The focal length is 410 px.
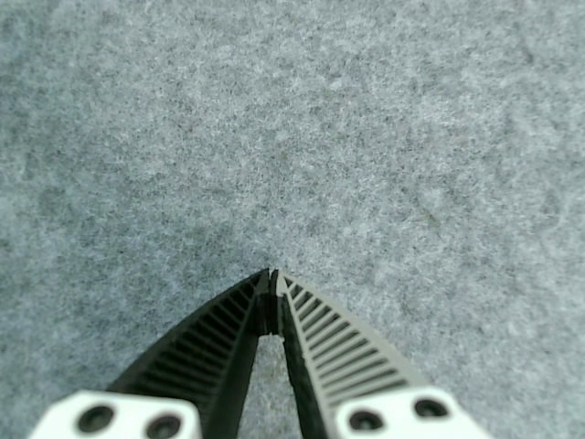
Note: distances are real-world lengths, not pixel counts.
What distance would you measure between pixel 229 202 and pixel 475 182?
8.8cm

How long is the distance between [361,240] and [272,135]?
1.91 inches

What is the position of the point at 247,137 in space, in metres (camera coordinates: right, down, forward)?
(-0.013, -0.028, 0.147)

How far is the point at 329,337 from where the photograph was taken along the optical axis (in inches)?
3.85

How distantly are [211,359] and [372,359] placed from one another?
0.04 metres

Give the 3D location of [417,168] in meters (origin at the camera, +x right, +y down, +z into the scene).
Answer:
(0.048, -0.017, 0.149)

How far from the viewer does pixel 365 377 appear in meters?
0.09

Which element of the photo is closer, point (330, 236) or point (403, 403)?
point (403, 403)

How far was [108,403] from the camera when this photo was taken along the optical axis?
0.07 m

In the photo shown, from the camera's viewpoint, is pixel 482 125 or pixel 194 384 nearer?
pixel 194 384

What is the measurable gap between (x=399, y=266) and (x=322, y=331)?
57mm

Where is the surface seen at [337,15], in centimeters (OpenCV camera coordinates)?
(1.9, -7.3, 15.1)

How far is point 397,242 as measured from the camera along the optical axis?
5.77 inches

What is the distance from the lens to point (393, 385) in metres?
0.08

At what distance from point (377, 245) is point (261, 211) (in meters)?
0.04

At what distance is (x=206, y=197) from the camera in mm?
144

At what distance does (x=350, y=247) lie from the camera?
14.6cm

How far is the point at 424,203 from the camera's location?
0.486ft

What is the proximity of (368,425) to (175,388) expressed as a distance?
0.128 feet

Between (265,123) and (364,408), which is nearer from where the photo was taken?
(364,408)

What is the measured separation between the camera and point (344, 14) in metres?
0.15
